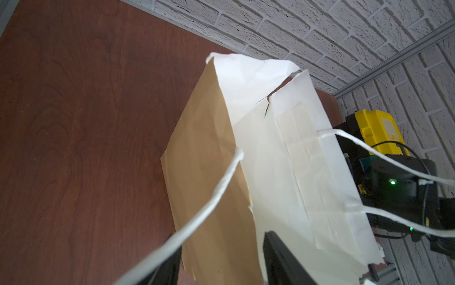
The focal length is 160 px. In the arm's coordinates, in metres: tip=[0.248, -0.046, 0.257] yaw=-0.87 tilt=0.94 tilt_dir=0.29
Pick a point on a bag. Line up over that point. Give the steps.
Bag: at (315, 228)
Going straight down, the gripper lands at: (161, 219)
Gap right in the image ≈ 0.141 m
Gap up in the image ≈ -0.005 m
Image right, in the arm's axes = (cos(yaw), sin(yaw)) = (cos(-0.87), sin(-0.87)) = (0.645, -0.764)
Image up, in the arm's axes = (-sin(yaw), cos(yaw)) = (0.764, 0.645)
Move = gap right * image right + gap up * image up = 0.141 * (0.645, -0.764) + (-0.005) * (0.764, 0.645) = (0.087, -0.111) m
Target = tip + move = (0.248, -0.046) + (0.087, -0.111) = (0.335, -0.157) m
Distance to move = sqrt(0.087^2 + (-0.111)^2) = 0.141 m
Already lined up (within 0.02 m)? 0.141 >= 0.02, so no
